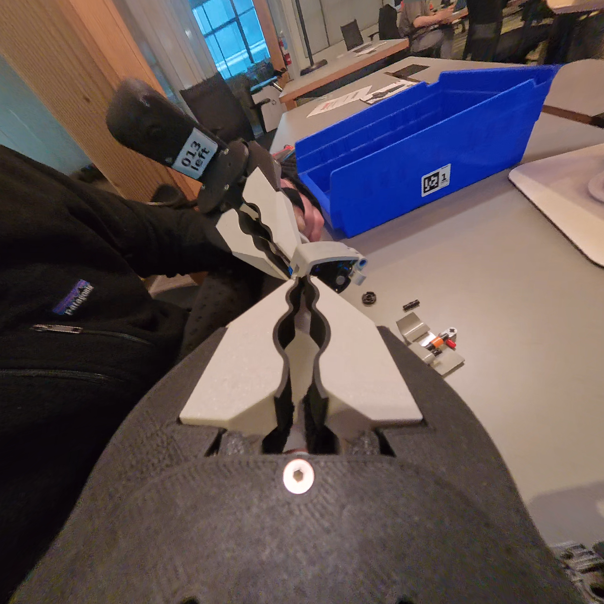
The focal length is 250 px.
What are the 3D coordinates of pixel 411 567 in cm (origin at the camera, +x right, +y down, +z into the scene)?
(1.7, 4.1, 3.9)

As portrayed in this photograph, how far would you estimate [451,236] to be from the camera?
1.012 feet

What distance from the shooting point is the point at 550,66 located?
0.940 feet

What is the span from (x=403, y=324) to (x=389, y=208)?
20.1cm

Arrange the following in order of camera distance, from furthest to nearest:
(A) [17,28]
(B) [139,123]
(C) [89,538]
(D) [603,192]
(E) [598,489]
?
(A) [17,28]
(D) [603,192]
(B) [139,123]
(E) [598,489]
(C) [89,538]

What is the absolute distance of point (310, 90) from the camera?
1506 millimetres

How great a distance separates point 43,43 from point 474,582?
80.6 cm

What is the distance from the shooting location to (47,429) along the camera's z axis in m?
0.18

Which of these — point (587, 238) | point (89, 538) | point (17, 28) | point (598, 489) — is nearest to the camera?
point (89, 538)

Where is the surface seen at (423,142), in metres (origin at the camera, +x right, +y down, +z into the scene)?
(0.144, -0.189, 0.299)

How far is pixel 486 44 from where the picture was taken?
5.996ft

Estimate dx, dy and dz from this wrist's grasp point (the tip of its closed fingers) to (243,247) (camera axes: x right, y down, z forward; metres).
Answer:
(-0.045, -0.027, 0.041)

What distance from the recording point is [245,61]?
4707 millimetres

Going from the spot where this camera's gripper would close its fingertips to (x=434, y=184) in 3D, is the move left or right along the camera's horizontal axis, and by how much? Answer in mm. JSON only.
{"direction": "right", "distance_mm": 181}

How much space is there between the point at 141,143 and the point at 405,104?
0.46 meters

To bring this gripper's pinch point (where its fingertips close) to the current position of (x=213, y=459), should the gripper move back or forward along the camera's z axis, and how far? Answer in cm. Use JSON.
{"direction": "back", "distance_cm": 10.0}

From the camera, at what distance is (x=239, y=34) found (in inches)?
180.54

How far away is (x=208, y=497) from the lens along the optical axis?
47 millimetres

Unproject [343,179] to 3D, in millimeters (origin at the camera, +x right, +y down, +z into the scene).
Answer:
(51, -148, 307)

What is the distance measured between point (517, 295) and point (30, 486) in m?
0.41

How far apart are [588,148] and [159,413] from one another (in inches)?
20.84

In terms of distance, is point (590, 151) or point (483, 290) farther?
point (590, 151)

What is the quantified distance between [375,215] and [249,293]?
0.21 meters

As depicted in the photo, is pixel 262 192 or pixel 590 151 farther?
pixel 590 151

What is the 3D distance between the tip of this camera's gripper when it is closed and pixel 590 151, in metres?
0.43

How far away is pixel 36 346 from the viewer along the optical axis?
198 millimetres

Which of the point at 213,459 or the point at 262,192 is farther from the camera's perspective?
the point at 262,192
